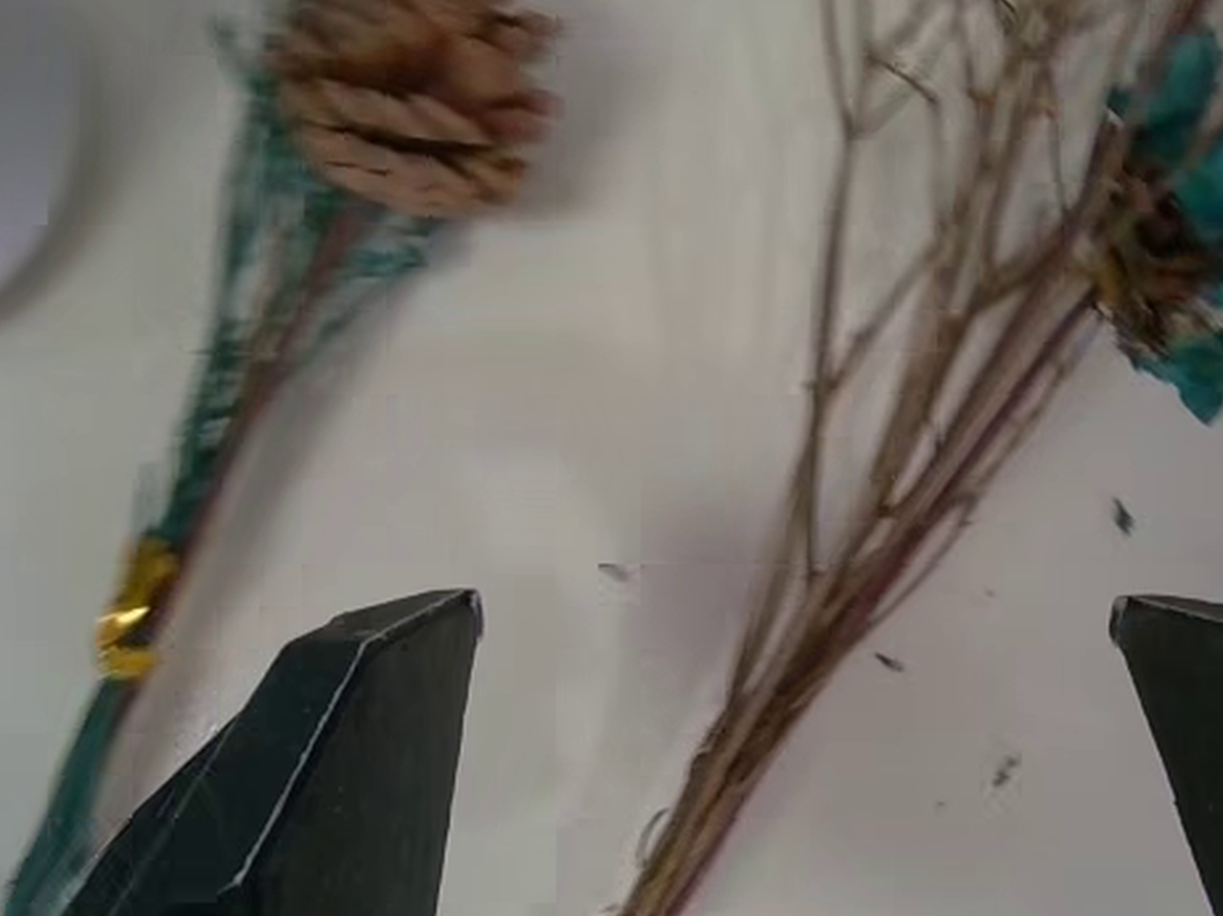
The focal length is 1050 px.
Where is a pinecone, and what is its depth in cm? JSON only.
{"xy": [411, 99], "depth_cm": 15.6}
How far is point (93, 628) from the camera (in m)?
0.162
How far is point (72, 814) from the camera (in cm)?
15.3
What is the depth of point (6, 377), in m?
0.169
